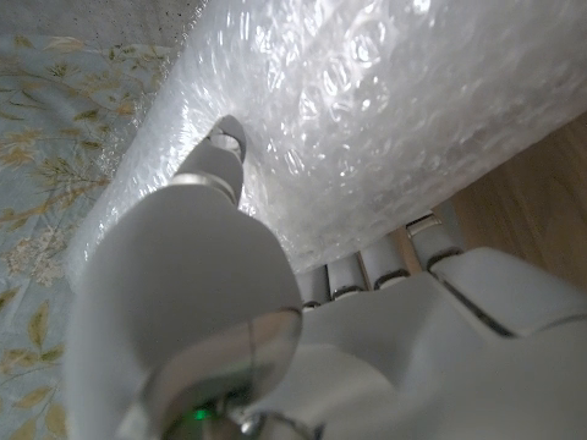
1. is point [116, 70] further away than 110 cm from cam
No.
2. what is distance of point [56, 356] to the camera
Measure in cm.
34.3 cm.
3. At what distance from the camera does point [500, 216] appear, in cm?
22.3 cm.
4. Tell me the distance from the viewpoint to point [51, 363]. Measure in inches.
13.3 in.
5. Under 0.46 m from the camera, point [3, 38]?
No.
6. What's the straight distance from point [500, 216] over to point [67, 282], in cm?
52.1 cm.
